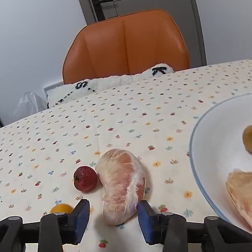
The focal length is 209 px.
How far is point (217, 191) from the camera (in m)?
0.13
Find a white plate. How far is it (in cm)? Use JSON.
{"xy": [199, 144], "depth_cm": 16.3}
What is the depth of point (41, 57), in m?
1.45
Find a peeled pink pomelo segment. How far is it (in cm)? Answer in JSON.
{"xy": [121, 185], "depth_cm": 16.2}
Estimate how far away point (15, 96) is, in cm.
159.9
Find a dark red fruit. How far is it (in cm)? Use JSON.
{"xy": [85, 178], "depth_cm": 19.8}
